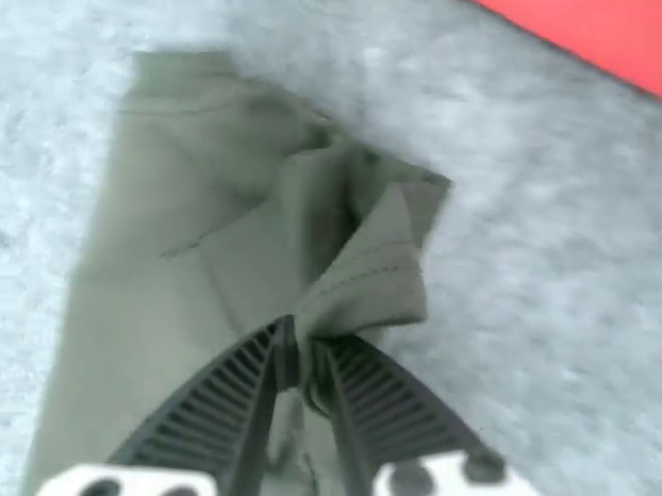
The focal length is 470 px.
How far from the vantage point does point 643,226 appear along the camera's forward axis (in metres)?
0.17

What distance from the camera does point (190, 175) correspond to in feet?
0.63

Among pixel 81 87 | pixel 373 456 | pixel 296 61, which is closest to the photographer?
pixel 373 456

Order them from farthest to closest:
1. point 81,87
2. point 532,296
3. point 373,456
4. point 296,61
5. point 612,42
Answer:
point 81,87 > point 296,61 > point 532,296 > point 612,42 > point 373,456

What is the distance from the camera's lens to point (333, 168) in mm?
172

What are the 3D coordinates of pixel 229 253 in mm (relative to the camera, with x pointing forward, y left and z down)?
(189, 41, 2)

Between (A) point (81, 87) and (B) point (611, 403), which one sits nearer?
(B) point (611, 403)

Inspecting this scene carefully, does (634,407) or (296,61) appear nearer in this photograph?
(634,407)

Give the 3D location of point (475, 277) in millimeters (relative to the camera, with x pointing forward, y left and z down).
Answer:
(182, -57, 11)

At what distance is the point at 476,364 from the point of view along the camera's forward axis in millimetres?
181

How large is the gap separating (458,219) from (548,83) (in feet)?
0.20

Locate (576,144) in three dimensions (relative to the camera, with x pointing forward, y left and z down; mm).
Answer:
(174, -92, -39)

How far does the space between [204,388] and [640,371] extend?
0.508 ft

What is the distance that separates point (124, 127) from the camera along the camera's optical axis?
19.9 cm

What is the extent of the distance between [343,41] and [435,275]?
0.340 feet

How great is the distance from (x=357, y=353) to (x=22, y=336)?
0.20m

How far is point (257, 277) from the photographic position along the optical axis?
18.6cm

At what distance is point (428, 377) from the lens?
185 mm

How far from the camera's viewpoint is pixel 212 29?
0.684ft

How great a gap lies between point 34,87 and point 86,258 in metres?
0.09

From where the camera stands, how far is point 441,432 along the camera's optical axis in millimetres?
86

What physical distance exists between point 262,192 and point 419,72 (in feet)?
0.26

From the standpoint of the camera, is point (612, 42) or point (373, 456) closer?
point (373, 456)
